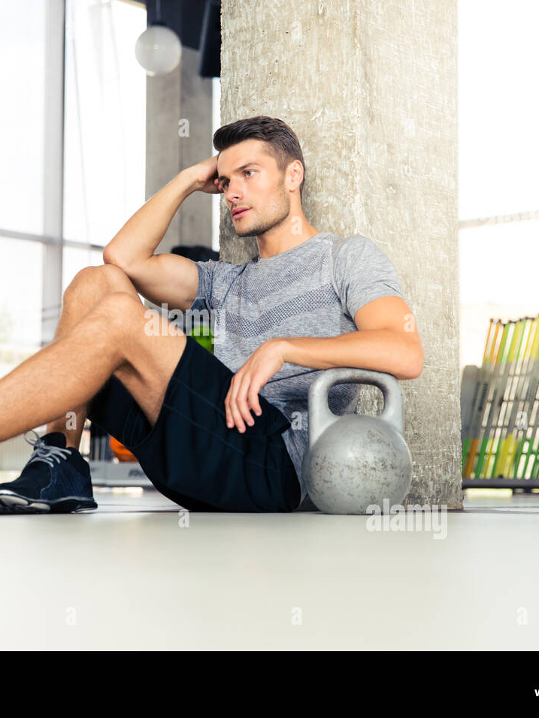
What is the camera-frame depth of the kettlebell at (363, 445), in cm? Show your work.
Opposite edges: (356, 368), (356, 514)
Physical span across the view ≈ 30.6 cm
Span in the image = 514 - 368 = 146 px
Focal length ≈ 890 px
Depth = focal length * physical span / span in the image = 890 * 30.6 / 146 = 186.5 cm
